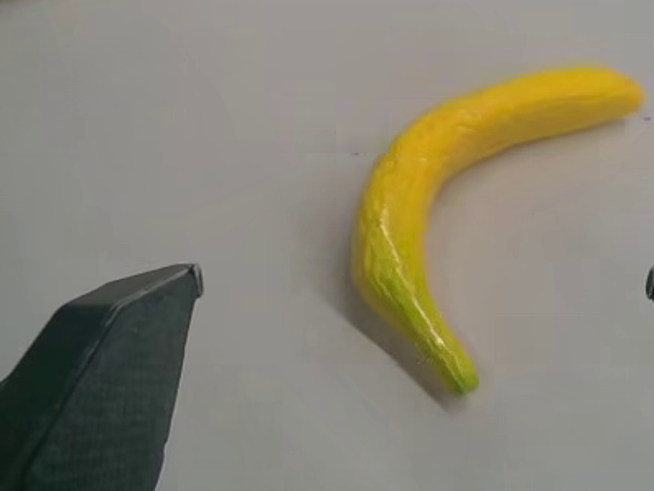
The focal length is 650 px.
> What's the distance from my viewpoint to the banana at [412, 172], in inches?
8.5
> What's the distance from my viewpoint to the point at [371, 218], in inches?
8.2
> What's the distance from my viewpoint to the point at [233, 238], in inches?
9.4
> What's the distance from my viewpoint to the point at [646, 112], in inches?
10.6
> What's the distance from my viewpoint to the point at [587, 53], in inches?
11.5
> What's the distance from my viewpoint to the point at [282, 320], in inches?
8.7
